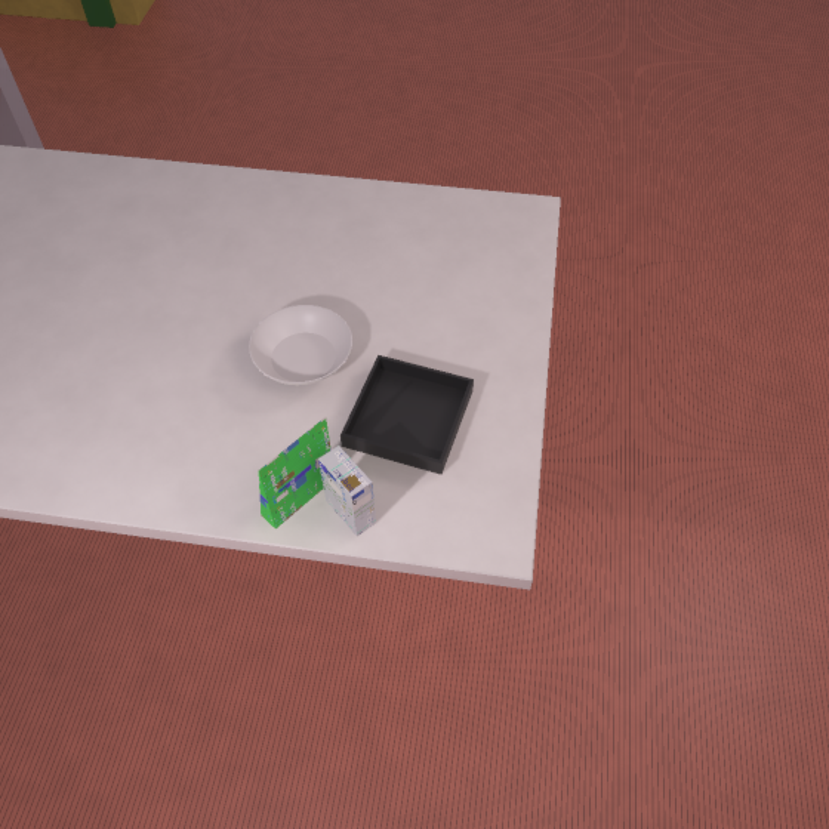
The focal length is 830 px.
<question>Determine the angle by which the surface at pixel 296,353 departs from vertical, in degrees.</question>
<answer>90 degrees</answer>
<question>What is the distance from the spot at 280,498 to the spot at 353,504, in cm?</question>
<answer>9.7 cm</answer>
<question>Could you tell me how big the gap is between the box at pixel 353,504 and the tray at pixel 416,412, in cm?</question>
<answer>5.9 cm</answer>
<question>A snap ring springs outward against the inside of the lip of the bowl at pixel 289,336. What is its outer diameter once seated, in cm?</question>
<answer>14.3 cm</answer>
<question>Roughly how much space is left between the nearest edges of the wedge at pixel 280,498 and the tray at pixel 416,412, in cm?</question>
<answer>4.0 cm</answer>
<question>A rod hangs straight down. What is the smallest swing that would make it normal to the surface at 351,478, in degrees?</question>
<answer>1 degree</answer>
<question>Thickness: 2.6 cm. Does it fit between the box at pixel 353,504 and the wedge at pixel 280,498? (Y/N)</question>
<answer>N</answer>
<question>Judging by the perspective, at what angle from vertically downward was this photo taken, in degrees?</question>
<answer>36 degrees</answer>
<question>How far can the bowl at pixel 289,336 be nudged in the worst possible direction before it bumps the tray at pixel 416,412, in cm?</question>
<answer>3.6 cm</answer>
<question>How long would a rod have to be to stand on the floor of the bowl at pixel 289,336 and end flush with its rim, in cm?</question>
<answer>3.1 cm</answer>
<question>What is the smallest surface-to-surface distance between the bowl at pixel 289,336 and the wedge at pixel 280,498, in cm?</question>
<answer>11.8 cm</answer>
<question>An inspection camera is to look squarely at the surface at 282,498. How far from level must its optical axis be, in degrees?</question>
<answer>0 degrees</answer>
